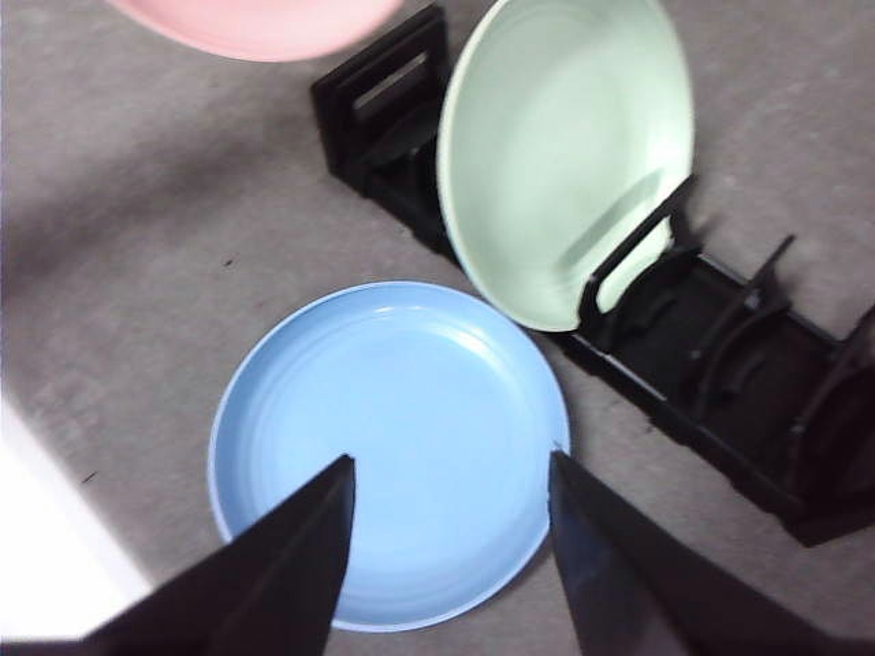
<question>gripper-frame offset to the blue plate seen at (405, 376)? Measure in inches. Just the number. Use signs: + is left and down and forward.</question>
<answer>1.1, 3.7, 9.4</answer>
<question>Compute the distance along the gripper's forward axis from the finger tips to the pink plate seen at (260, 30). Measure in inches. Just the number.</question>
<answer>10.3</answer>
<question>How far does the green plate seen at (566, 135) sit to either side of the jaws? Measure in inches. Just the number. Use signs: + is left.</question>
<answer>-2.8</answer>
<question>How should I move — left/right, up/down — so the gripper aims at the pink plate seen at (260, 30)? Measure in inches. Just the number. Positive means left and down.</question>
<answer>4.0, -3.9</answer>
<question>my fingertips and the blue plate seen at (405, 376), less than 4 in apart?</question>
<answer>No.</answer>
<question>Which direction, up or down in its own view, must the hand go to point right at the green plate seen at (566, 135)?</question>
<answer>up</answer>
